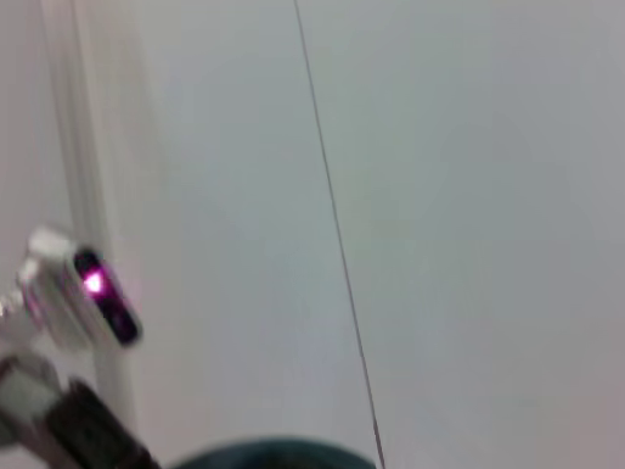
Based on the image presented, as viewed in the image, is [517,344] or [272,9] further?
[272,9]

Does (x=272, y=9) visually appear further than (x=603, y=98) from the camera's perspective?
Yes

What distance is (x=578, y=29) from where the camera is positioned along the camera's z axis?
16.55 inches

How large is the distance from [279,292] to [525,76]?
0.37m

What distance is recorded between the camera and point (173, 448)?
1032 mm

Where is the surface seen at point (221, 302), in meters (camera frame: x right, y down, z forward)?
(-0.104, 0.078, 0.854)

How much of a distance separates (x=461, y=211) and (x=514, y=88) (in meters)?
0.10

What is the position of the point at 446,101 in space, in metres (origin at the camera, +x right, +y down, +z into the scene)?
(0.095, -0.094, 0.514)

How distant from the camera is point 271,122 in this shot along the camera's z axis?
2.335 feet

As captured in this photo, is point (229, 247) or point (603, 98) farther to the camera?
point (229, 247)

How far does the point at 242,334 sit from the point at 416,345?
0.938 ft

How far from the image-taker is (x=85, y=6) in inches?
42.90

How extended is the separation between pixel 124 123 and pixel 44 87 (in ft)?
1.46

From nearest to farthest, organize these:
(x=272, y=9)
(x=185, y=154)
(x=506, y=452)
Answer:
(x=506, y=452), (x=272, y=9), (x=185, y=154)

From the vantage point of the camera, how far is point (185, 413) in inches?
38.67

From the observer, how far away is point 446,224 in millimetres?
535

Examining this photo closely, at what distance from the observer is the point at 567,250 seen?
455 mm

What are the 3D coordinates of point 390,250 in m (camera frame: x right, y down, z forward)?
(0.063, 0.013, 0.592)

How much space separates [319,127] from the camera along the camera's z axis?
649 mm

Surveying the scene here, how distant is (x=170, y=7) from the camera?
0.85 metres

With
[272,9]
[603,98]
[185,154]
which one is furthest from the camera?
[185,154]

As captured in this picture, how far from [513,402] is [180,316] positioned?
543 millimetres

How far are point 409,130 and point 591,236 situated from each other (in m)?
0.17
